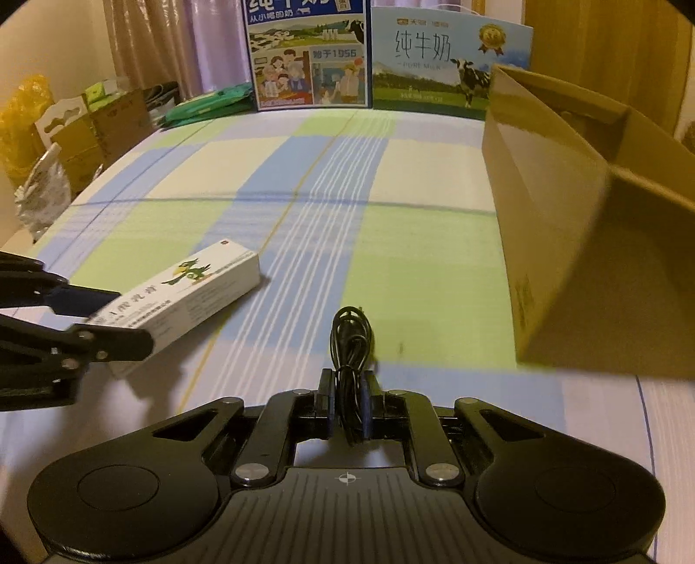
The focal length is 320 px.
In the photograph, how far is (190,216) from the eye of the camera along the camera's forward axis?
0.31m

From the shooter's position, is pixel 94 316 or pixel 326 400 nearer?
pixel 326 400

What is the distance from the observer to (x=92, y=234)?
1.011 feet

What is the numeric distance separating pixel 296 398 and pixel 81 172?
1.33m

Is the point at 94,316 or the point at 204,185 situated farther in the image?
the point at 204,185

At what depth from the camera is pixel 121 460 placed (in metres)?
0.05

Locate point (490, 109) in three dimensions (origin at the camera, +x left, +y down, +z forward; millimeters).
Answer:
(-174, -229, 315)

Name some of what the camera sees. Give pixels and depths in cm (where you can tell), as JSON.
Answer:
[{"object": "coiled black cable", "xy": [350, 343]}, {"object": "open cardboard carton", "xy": [565, 243], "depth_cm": 12.4}]

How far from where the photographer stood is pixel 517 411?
0.16 meters

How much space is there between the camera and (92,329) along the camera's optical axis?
4.48 inches

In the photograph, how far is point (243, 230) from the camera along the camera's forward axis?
11.12 inches

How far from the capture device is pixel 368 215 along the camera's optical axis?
28.7 centimetres

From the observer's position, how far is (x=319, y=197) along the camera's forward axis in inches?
12.32

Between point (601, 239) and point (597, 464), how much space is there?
9.7 centimetres

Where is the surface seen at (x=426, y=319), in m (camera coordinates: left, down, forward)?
(-0.052, 0.013, 0.206)

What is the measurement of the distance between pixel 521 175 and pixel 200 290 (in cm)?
23.0

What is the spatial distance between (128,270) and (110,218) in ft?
0.47
